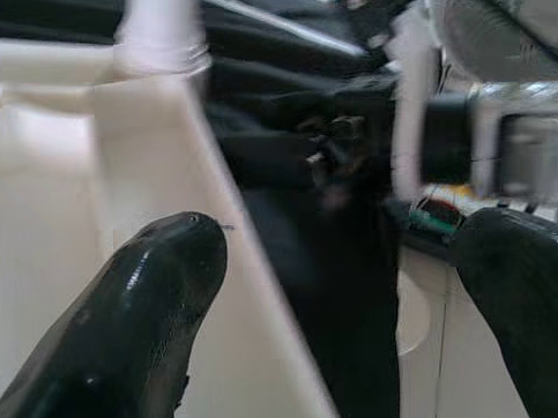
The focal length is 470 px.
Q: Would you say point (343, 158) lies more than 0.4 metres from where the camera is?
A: no
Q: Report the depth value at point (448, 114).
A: about 0.230 metres
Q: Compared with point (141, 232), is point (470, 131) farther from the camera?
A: yes
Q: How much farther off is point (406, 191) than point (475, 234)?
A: about 0.151 metres
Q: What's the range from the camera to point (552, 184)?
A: about 0.221 metres
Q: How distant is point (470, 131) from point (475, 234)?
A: about 0.154 metres
